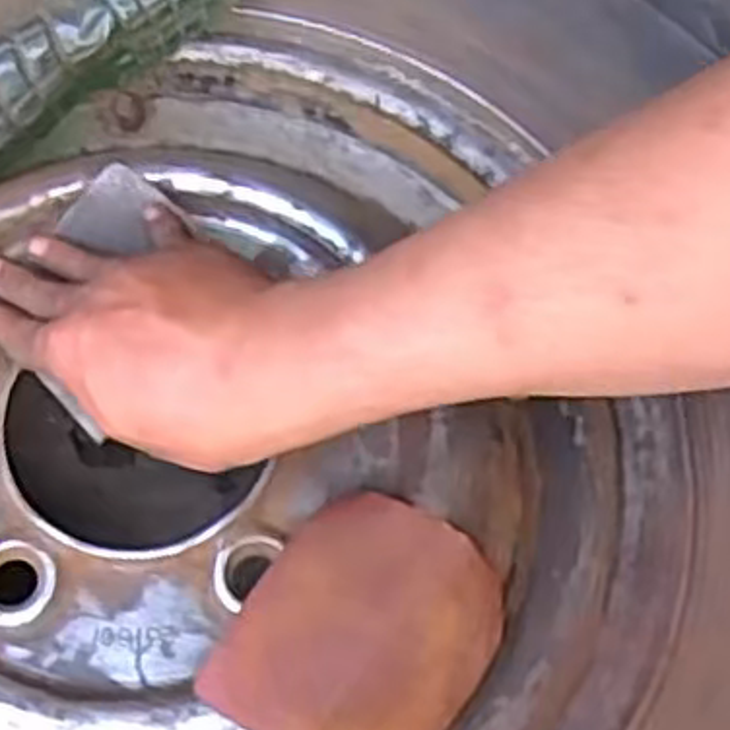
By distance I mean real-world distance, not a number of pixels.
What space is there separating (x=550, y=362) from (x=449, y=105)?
9.51 inches

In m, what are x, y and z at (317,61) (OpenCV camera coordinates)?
(-0.023, -0.152, 0.591)

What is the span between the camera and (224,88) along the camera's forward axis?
60.3cm

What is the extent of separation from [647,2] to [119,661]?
14.81 inches

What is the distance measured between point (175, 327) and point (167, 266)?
32mm

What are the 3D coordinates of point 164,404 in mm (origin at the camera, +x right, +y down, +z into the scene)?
(-72, 14, 430)

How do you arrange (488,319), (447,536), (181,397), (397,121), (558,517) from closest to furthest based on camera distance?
(488,319) → (181,397) → (447,536) → (558,517) → (397,121)

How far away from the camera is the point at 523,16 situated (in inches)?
22.47

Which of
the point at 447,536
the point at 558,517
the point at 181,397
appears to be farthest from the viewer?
the point at 558,517

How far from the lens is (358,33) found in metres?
0.586

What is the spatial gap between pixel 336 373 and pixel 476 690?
0.541 feet

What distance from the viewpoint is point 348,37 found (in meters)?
0.587

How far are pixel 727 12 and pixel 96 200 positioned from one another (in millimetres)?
313

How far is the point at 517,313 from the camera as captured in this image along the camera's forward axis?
1.191 feet

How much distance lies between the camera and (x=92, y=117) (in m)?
0.600

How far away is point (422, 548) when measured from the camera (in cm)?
47.3

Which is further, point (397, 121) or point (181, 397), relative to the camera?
point (397, 121)

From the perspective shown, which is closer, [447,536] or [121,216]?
[447,536]

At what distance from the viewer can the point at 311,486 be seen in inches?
19.59

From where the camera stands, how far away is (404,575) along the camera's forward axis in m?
0.469

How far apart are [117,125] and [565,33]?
226 millimetres

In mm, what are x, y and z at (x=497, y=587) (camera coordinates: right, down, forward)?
(52, 87, 490)

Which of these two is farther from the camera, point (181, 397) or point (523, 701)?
point (523, 701)
